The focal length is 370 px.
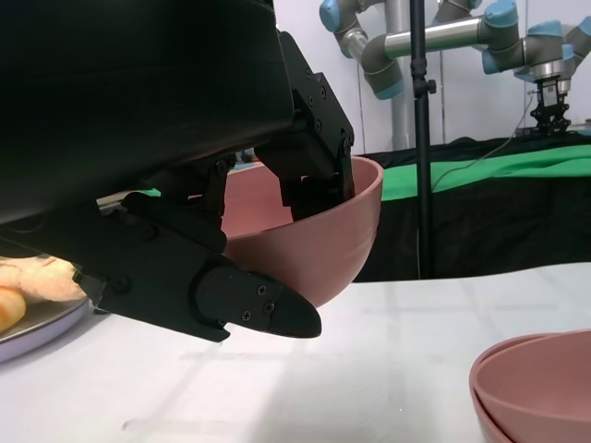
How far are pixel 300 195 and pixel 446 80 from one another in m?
1.737

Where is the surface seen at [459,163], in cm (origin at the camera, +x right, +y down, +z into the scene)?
(36.1, -13.2, 82.9)

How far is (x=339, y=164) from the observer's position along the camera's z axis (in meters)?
0.147

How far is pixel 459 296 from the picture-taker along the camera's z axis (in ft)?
1.376

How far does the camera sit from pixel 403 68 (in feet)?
4.622

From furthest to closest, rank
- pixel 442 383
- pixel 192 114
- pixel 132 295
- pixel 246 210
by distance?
1. pixel 442 383
2. pixel 246 210
3. pixel 132 295
4. pixel 192 114

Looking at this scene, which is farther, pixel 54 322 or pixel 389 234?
pixel 389 234

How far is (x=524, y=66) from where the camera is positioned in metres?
1.031

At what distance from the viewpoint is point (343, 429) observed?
24.3 centimetres

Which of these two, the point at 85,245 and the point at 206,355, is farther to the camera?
the point at 206,355

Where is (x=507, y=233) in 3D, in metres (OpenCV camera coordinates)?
(0.394, 0.024, 0.692)

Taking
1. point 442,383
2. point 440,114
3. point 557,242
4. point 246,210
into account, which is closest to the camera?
point 246,210

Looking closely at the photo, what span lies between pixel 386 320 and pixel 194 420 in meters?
0.211

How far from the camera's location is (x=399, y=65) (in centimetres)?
127.6

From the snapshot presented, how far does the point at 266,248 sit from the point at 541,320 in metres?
0.337

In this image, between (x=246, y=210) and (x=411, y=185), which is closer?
(x=246, y=210)

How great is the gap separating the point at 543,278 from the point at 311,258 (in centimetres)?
42.5

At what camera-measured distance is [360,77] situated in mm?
1804

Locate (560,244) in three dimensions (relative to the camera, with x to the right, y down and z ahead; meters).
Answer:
(0.475, 0.041, 0.660)

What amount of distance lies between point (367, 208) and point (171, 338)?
30.5 cm

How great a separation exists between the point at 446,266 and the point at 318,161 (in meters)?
0.660

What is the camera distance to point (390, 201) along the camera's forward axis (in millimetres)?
731

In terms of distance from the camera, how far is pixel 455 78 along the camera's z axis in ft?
5.352
